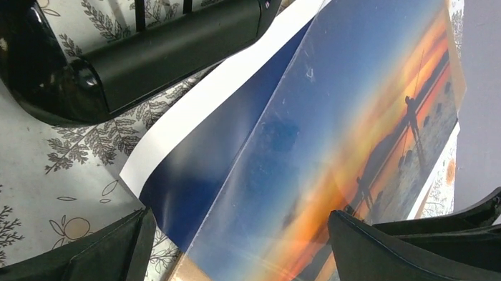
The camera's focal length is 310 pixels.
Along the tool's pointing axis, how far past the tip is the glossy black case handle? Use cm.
Roughly 0.7 centimeters
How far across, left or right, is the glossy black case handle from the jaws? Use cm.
Left: 5.7 centimeters
